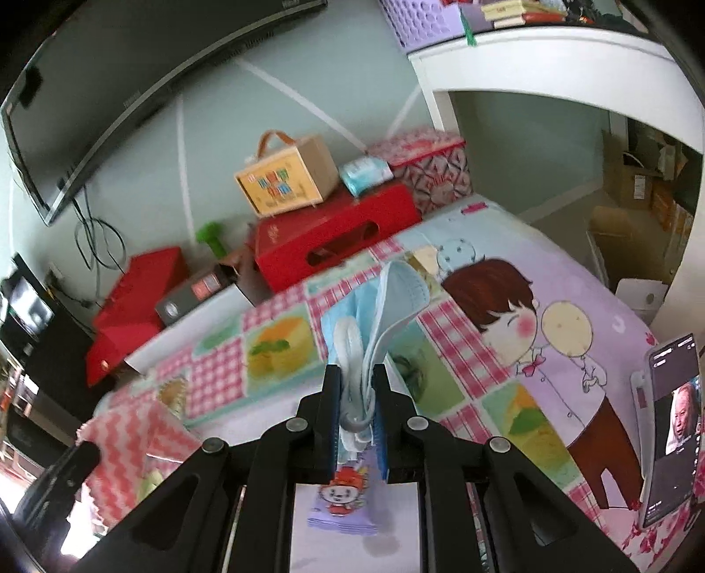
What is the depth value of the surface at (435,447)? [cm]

6.7

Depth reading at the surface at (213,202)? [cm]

63.2

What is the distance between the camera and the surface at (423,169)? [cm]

52.0

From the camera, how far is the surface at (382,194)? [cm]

48.9

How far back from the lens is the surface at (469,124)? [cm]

62.9

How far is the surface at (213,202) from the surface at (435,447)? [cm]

76.2

